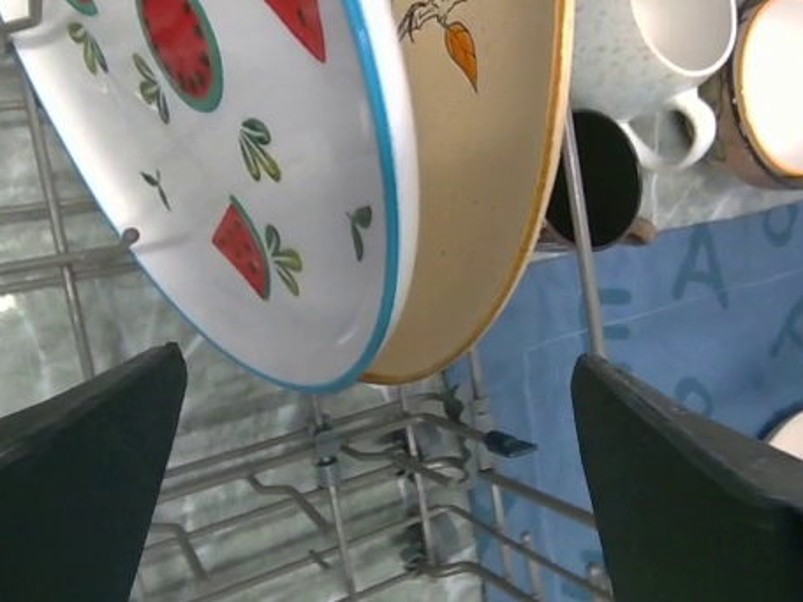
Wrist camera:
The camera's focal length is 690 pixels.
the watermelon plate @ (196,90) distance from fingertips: 10 cm
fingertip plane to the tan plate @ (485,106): 6 cm
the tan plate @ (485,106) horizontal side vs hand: right
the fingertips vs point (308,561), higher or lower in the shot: higher
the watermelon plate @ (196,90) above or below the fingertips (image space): above
